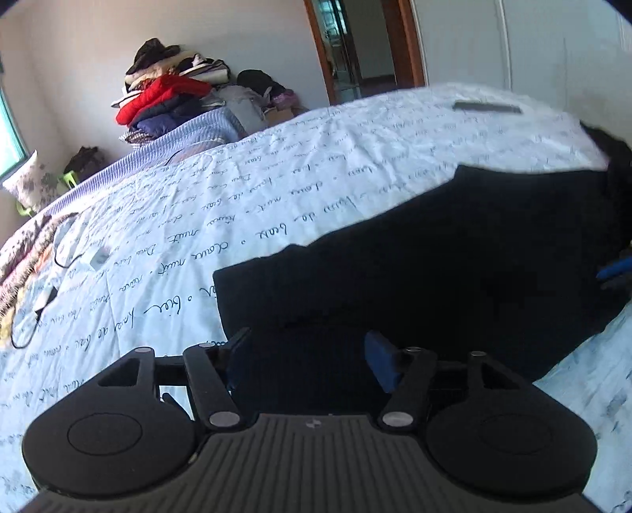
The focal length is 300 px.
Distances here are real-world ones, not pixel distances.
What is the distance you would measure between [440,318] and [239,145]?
591mm

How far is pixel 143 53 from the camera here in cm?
144.5

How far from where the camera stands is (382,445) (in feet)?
0.17

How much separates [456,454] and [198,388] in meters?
0.07

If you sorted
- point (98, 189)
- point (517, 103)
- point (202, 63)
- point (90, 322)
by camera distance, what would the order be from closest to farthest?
1. point (90, 322)
2. point (517, 103)
3. point (98, 189)
4. point (202, 63)

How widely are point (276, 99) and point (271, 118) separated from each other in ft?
0.58

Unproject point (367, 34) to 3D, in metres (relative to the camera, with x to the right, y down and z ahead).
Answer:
(0.712, -3.044, 2.946)

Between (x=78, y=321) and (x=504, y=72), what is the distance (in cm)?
142.7

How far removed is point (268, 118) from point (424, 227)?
211.1 centimetres

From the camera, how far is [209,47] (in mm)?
1824

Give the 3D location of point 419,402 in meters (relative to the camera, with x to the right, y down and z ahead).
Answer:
(0.027, 0.035, 0.066)

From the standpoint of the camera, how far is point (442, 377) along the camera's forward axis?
0.08m

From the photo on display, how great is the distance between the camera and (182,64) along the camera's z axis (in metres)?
1.60

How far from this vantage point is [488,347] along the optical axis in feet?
0.51

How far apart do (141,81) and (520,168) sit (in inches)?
91.55

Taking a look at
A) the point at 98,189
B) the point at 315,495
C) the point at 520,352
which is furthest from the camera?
the point at 98,189

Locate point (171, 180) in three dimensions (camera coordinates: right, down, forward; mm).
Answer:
(-313, -187, 580)

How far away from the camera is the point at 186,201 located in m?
0.46

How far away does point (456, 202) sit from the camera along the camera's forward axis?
274 millimetres

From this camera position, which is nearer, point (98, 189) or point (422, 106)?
point (422, 106)

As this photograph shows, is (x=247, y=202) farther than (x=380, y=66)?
No

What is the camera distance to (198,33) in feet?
5.64

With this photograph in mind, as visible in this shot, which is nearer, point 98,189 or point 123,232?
point 123,232
